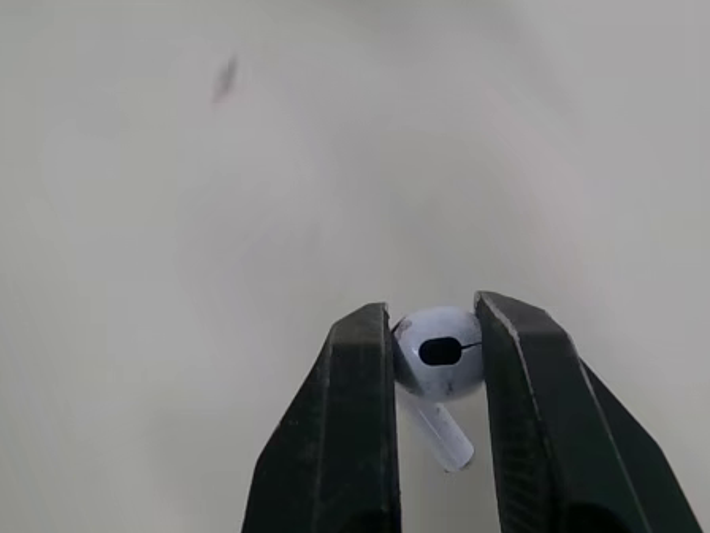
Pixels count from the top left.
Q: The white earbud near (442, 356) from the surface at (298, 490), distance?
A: roughly 0.038 m
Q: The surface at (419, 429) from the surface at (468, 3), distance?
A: roughly 0.109 m
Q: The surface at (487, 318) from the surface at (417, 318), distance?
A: roughly 0.011 m
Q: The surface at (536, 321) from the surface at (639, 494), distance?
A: roughly 0.028 m
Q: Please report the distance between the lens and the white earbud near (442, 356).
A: 0.095 m.
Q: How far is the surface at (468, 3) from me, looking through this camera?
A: 0.156 m, roughly.
